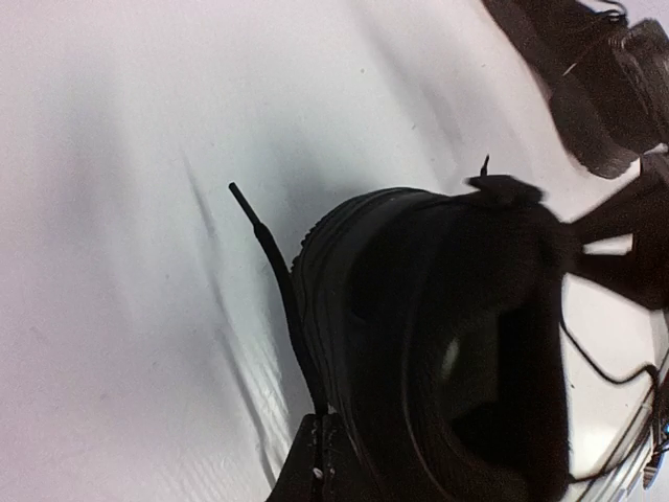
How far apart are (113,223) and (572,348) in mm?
327

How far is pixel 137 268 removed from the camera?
14.2 cm

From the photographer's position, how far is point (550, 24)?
24.5 centimetres

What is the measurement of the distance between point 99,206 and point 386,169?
15.0cm

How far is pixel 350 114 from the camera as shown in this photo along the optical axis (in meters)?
0.19

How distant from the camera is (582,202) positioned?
273mm

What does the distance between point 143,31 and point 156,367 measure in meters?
0.18

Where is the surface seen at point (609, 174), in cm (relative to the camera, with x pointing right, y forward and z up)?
(27.8, 26.6, 6.9)

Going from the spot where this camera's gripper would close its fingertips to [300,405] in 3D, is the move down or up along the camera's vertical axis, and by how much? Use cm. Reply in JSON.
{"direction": "down", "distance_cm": 2.4}

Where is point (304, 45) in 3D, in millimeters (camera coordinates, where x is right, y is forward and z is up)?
(-13, 193, 120)

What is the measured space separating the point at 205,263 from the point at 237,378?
54 millimetres

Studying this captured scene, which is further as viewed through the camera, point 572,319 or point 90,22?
point 572,319

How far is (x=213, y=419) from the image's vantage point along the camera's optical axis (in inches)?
5.58

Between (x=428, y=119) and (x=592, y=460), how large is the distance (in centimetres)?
35.1

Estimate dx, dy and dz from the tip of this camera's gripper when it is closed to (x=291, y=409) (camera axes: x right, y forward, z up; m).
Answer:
(-0.016, 0.061, -0.026)

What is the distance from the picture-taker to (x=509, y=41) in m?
0.28

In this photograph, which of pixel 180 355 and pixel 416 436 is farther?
pixel 180 355

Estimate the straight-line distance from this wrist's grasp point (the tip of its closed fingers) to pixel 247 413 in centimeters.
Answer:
7.0

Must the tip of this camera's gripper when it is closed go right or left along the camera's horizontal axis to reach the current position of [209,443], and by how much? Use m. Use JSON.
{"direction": "left", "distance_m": 0.053}

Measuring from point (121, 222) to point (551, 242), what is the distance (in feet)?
0.55

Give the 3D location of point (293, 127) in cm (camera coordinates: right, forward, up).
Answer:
(-1.7, 18.0, 6.2)

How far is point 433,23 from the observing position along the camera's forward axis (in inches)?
9.46

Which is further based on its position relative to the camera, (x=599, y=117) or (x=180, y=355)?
(x=599, y=117)

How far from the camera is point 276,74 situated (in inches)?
7.18

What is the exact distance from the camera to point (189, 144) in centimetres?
16.0

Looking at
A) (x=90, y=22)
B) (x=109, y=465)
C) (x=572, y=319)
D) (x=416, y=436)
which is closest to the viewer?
(x=416, y=436)

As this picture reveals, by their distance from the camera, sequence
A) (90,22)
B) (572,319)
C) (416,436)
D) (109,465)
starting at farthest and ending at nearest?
(572,319) → (90,22) → (109,465) → (416,436)
